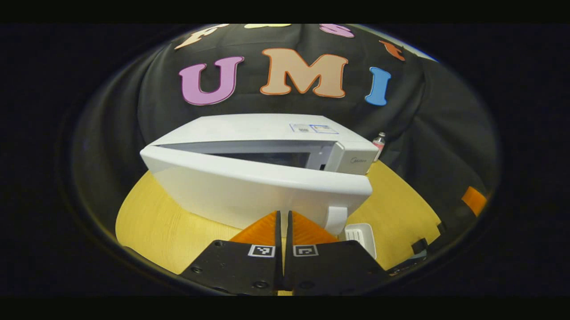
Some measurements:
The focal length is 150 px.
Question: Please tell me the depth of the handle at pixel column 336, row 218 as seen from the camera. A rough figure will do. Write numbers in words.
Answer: One hundred forty millimetres.

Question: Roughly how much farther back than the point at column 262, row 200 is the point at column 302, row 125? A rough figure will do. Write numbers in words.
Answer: One hundred thirty-three millimetres.

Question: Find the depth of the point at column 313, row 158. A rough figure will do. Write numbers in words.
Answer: Two hundred thirty-seven millimetres.

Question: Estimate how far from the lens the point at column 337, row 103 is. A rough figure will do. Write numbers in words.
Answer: Five hundred thirty-six millimetres.

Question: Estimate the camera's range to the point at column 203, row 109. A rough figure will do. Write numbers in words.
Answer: Four hundred eighty-nine millimetres.

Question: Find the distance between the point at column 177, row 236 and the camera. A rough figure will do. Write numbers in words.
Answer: Two hundred twenty-seven millimetres.

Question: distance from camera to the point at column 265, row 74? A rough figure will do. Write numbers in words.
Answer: Four hundred forty-five millimetres.

